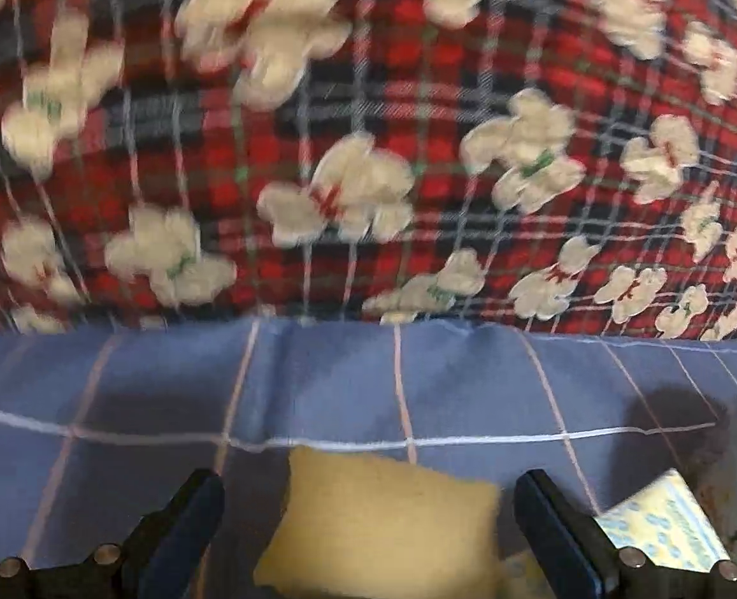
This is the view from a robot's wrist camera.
Find a blurred yellow cushion and give the pixel. Not visible? Then just say "null".
Answer:
(381,530)
How far are the point at (660,232) and the point at (207,351) from each other? No need to be exact.
Answer:
13 inches.
